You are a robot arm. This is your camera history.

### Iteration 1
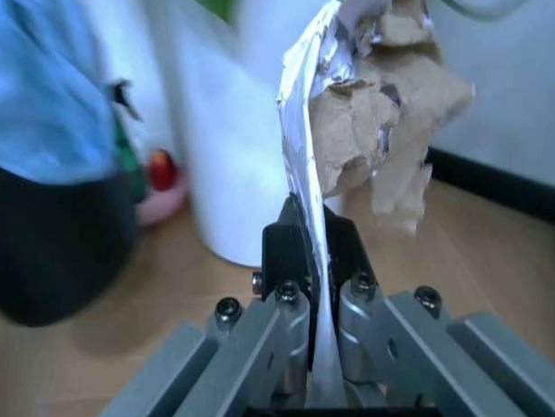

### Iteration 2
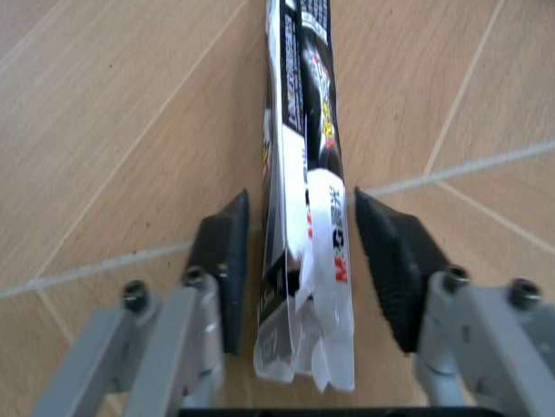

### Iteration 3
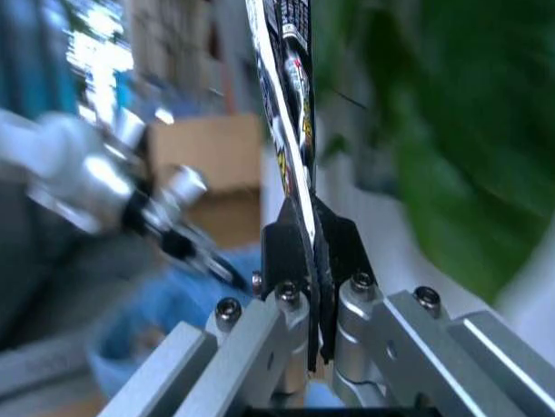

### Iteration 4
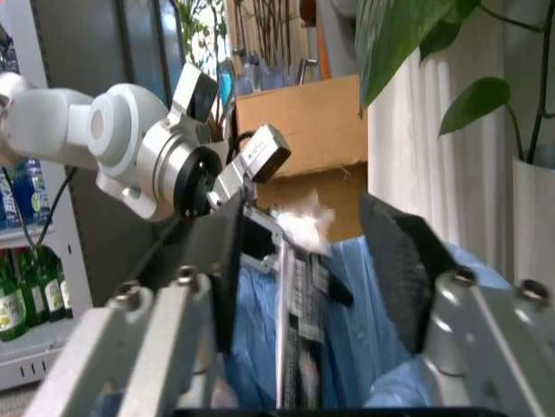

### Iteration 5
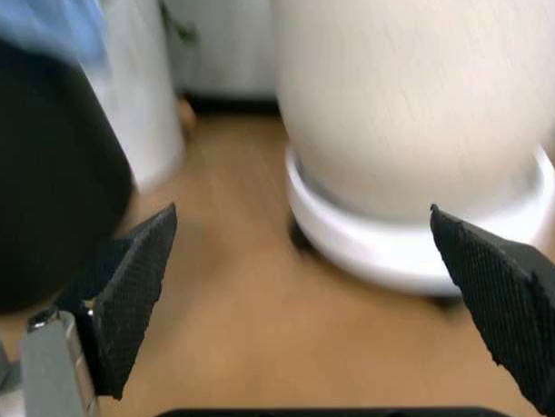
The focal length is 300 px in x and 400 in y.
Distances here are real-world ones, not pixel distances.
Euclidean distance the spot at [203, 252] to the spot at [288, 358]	22.9 cm
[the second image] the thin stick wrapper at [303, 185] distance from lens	12.3 cm
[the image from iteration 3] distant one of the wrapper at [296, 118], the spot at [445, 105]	The spot at [445, 105]
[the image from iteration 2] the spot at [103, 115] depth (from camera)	19.7 cm
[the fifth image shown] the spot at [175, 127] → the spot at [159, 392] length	60.2 cm
